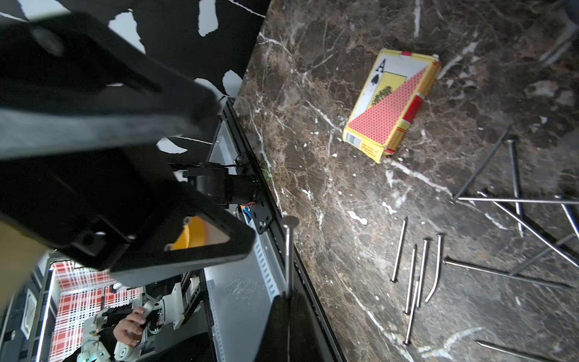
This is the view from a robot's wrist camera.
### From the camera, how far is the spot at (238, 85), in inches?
Approx. 24.2 inches.

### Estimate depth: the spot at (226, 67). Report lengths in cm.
Approx. 56.5 centimeters.

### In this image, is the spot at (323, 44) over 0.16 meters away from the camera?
Yep.

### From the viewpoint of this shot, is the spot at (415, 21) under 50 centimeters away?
Yep.

